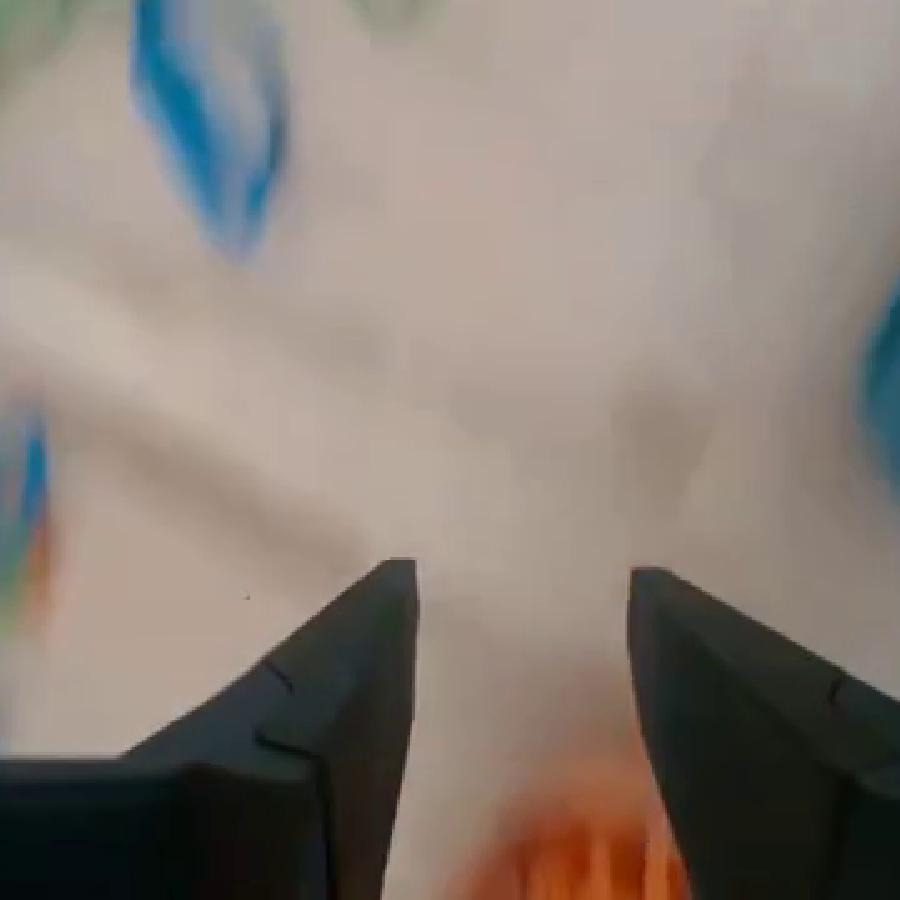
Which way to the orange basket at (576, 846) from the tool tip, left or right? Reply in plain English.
Right, judging by the image.
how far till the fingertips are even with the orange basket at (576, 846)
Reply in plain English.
About 7.6 cm, forward only.
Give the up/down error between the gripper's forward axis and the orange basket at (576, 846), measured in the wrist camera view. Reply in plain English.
Looks like 12.5 cm down.
